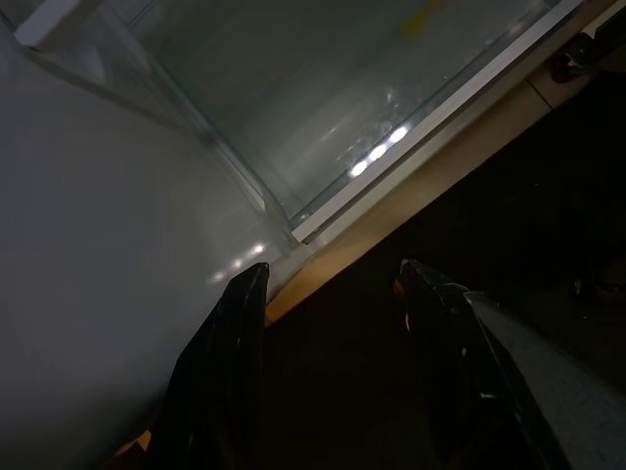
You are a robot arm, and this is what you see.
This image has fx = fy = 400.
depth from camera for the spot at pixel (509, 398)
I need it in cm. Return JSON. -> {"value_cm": 6.4}
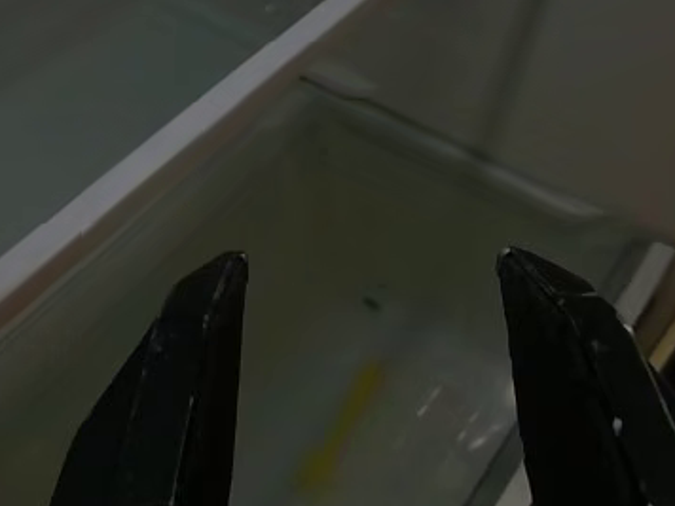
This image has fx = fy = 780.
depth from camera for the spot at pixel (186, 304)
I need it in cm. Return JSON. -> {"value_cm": 9.0}
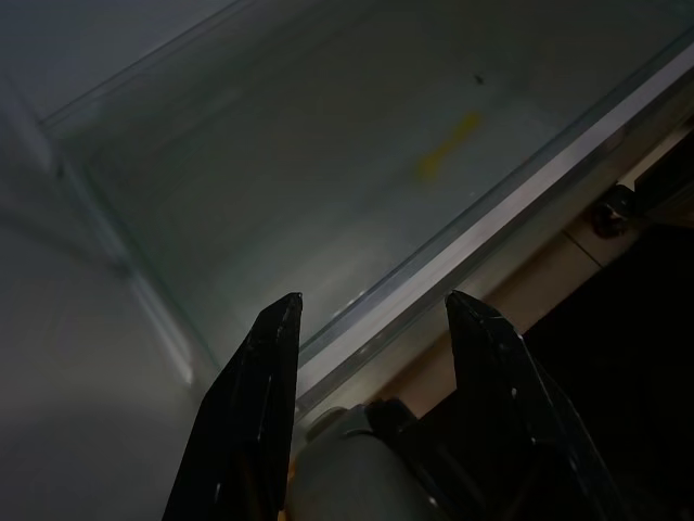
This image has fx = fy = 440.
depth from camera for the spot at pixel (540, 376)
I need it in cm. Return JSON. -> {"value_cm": 7.6}
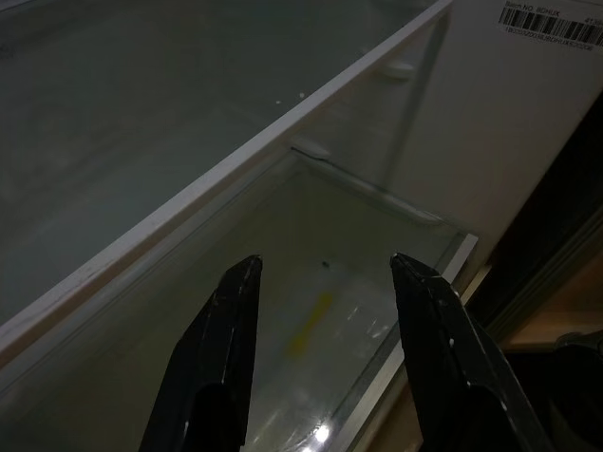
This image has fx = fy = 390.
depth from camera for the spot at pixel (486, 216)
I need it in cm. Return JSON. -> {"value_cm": 40.6}
